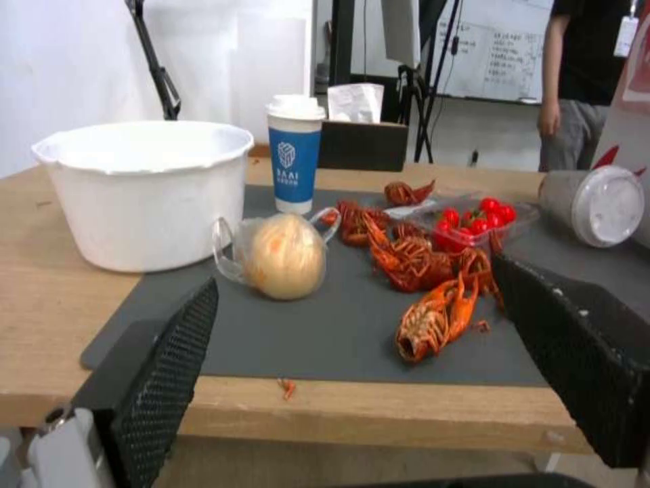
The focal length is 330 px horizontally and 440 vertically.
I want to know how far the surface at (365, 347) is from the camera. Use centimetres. around 28.3 cm
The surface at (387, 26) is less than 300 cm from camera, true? yes
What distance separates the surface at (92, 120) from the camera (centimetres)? around 77.6 cm
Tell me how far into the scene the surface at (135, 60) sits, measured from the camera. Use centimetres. around 74.3 cm
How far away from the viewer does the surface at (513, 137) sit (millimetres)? around 2748 mm
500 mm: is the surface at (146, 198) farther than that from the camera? no
